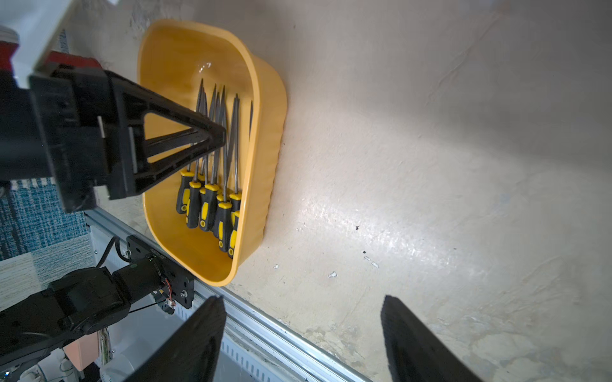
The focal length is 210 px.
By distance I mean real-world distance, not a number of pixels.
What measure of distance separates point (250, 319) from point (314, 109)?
1.023ft

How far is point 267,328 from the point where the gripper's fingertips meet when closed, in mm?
280

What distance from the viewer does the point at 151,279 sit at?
39.5cm

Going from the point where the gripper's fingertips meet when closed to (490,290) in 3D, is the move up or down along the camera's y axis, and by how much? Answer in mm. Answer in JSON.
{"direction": "down", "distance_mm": 29}

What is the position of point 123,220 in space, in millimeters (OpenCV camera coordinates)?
(-396, 63, 474)

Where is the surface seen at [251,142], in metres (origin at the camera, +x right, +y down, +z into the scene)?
(-0.043, -0.038, 0.183)

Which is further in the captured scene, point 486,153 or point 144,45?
point 144,45

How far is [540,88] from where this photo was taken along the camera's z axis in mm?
144

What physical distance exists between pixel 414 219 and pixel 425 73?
0.12 m

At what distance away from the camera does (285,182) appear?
253 millimetres

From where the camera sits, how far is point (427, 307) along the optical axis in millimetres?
209

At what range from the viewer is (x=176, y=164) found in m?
0.17

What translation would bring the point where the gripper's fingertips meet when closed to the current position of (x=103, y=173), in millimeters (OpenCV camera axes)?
(-115, -60, 28)

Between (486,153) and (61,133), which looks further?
(486,153)

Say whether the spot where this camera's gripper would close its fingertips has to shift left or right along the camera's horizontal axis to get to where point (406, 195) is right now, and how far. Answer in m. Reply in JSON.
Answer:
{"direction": "right", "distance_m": 0.094}

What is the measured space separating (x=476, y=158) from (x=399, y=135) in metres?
0.06

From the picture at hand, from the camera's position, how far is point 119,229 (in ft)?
1.61

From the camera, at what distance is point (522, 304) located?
17.3 cm

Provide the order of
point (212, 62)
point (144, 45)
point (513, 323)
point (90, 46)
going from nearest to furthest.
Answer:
point (513, 323), point (144, 45), point (212, 62), point (90, 46)

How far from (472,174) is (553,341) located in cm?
13.8

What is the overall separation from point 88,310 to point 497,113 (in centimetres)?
51.7

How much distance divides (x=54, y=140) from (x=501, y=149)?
10.82 inches

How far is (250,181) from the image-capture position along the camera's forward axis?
196mm

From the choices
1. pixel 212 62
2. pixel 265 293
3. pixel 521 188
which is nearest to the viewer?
pixel 521 188

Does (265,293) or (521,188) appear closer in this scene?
(521,188)

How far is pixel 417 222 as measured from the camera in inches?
7.75

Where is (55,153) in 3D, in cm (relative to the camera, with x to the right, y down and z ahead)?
(-12.2, -1.7, 10.6)
